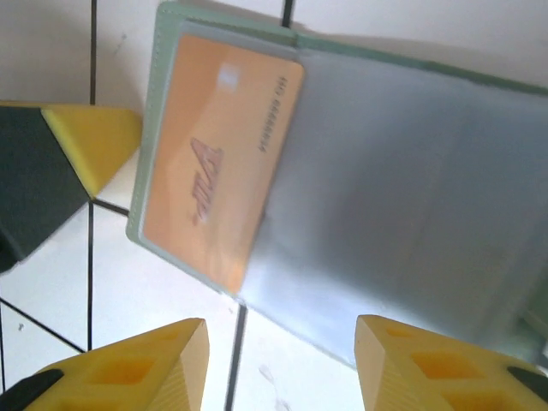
> depth from camera for the orange-yellow credit card at <233, 94>
A: 257 millimeters
B: 126 millimeters
B: 126 millimeters
> Where do I need to move, side to side and up and down, to be pointing at the orange-yellow credit card at <233, 94>?
A: left 17 millimeters, down 54 millimeters
B: left 17 millimeters, up 54 millimeters
B: left 17 millimeters, up 54 millimeters
